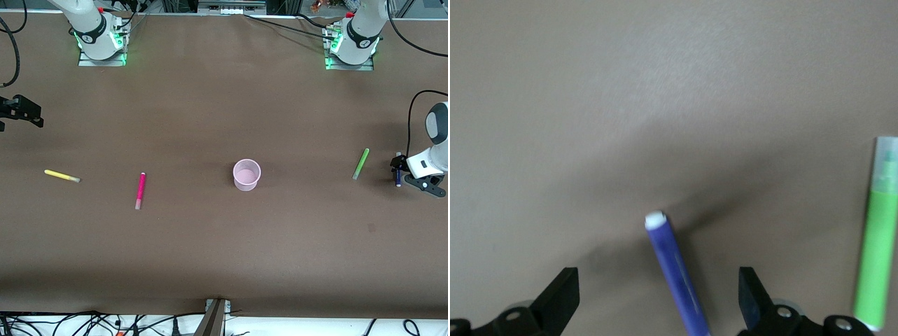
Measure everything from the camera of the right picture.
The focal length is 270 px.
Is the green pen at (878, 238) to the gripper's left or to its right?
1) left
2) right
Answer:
2)
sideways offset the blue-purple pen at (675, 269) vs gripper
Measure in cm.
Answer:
Right by 1.0 cm.
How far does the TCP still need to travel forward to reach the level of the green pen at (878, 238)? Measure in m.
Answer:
0.011 m.
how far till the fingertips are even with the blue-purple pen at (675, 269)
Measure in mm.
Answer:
13 mm.
